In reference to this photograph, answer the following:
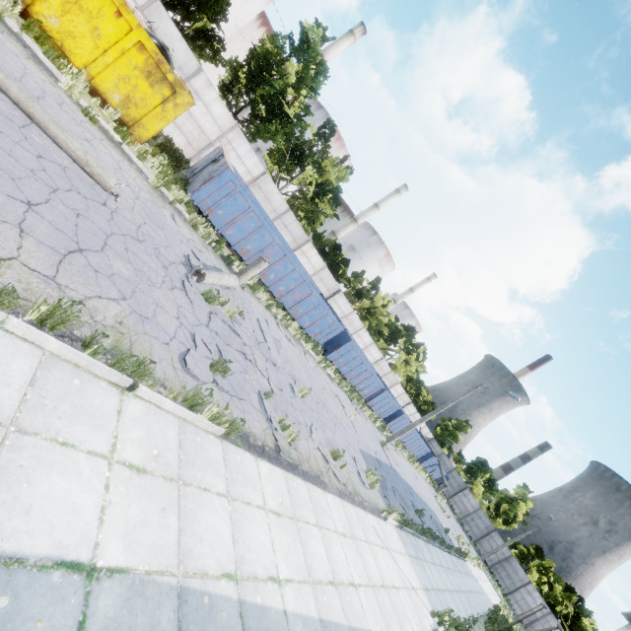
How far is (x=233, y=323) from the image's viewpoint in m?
9.29

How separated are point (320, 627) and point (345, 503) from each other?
424 centimetres

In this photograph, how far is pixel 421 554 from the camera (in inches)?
533

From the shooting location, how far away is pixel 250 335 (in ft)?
33.8

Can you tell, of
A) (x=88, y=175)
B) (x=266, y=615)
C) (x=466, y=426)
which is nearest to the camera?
(x=266, y=615)

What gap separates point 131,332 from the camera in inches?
198

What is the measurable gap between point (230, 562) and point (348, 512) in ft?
18.6

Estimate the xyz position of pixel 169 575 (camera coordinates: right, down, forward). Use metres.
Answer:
(-1.52, 2.69, 3.27)

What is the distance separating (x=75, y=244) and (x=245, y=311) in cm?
642

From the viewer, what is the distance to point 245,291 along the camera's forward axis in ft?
42.4

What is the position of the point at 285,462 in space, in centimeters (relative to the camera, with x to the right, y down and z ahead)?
(-68, 334, 715)

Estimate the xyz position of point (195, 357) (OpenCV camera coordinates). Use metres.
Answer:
(-2.37, 0.83, 6.25)

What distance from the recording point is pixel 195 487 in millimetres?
4301

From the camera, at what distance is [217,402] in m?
6.07

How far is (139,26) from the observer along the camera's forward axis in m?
9.46

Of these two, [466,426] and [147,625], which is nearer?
[147,625]

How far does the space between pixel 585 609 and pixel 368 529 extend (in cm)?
5180

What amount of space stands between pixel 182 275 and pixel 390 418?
1059 inches

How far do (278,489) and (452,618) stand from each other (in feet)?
30.8

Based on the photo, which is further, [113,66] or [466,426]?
[466,426]

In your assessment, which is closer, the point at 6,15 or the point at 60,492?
the point at 60,492

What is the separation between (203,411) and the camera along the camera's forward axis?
18.0ft

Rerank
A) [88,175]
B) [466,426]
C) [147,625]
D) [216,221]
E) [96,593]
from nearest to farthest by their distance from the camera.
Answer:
[96,593]
[147,625]
[88,175]
[216,221]
[466,426]
